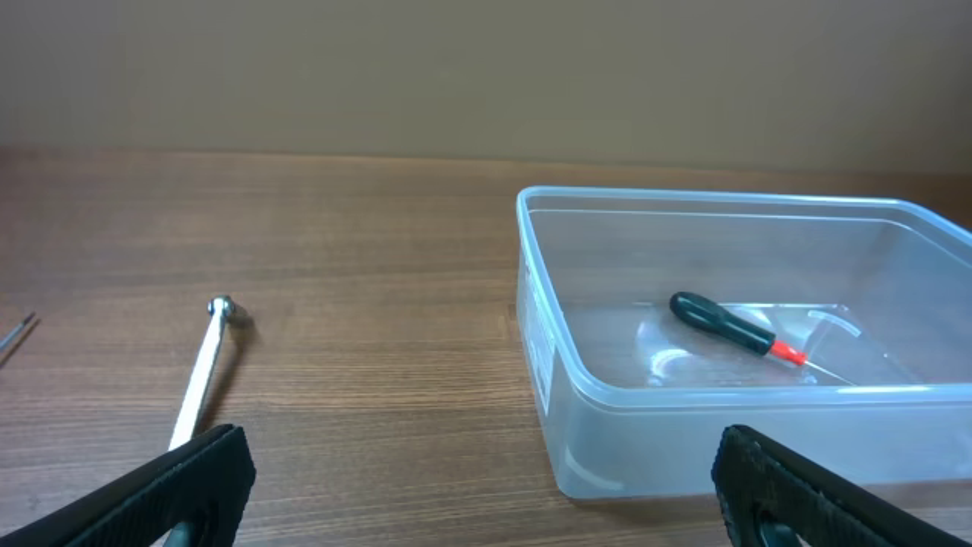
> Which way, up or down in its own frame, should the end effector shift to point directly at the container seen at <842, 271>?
To aim directly at the container seen at <842, 271>, the end effector must shift, in its own frame, down.
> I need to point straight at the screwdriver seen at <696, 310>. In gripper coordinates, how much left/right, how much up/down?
The gripper should go 15.8 cm right and 11.6 cm down.
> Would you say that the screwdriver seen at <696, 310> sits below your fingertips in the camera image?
No.
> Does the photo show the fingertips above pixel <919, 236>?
No.
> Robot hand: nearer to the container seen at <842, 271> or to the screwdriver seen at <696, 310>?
Looks like the screwdriver.
